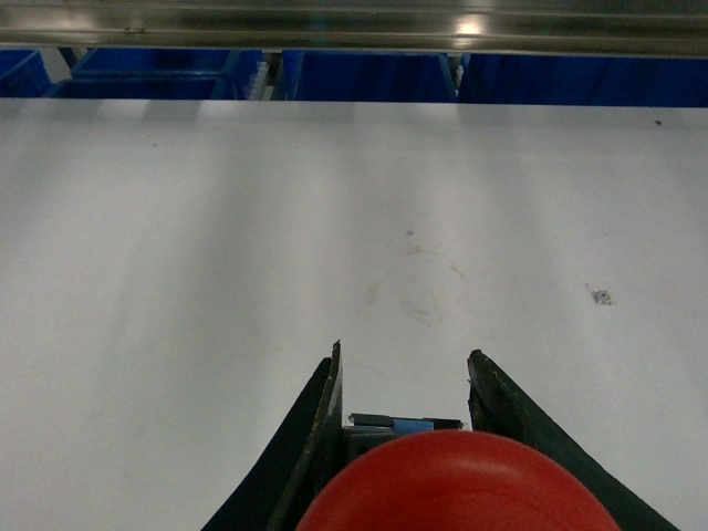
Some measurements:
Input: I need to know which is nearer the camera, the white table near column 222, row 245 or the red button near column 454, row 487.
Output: The red button
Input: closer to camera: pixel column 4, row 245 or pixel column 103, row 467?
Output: Pixel column 103, row 467
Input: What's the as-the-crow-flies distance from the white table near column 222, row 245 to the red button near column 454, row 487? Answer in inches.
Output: 13.1 inches
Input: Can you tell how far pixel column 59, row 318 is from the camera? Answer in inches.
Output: 12.7 inches
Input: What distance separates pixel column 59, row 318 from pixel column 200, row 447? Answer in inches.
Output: 5.9 inches
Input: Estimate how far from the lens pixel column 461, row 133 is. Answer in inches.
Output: 17.2 inches
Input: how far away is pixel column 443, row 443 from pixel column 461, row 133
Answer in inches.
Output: 16.4 inches
